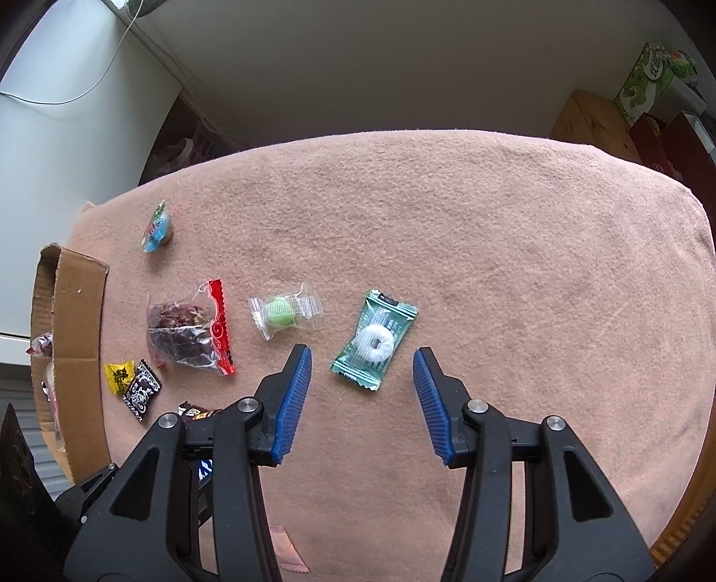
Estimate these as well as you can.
| depth at pixel x=389, y=443 (centimeters) | 12.7 |
| the mint @ x=375, y=344/pixel x=362, y=128 farther from lens | pixel x=362, y=128 |
| farther from lens, pixel x=557, y=162 or pixel x=144, y=344 | pixel x=144, y=344 |
